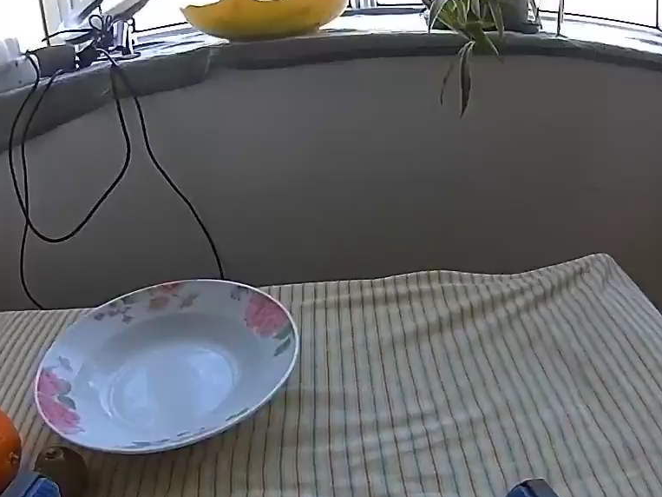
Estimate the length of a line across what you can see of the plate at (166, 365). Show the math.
Real size ≈ 17.7 cm
Edge pixels: (37, 406), (296, 326)
Size in pixels = √((296 - 37)² + (406 - 326)²) = 271 px
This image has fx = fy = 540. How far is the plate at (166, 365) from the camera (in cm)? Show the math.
Depth = focal length · real size / size in pixels = 540 · 17.7 / 271 = 35.3 cm
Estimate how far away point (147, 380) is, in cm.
36.2
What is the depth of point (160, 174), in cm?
58.6
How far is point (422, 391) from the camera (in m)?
0.331
